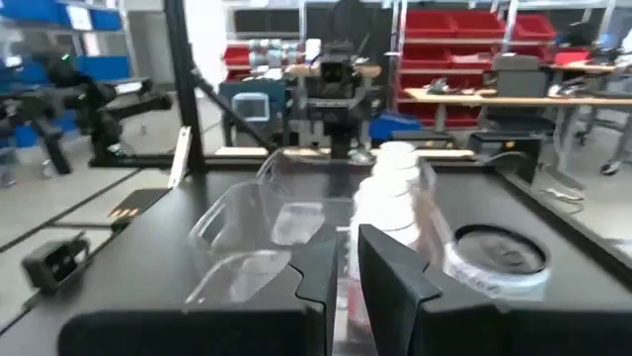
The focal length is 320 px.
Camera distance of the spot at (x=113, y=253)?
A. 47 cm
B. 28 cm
A
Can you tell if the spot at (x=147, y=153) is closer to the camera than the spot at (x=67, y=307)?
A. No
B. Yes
A
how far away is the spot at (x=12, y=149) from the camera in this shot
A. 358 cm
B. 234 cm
A
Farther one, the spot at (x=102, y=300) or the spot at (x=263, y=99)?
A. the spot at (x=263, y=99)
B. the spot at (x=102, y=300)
A
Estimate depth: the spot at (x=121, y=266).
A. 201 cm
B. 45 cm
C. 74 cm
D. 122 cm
B
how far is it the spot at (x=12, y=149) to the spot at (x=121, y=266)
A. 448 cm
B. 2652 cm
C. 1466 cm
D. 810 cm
A
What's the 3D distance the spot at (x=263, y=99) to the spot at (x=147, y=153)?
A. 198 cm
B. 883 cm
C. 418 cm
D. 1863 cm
A
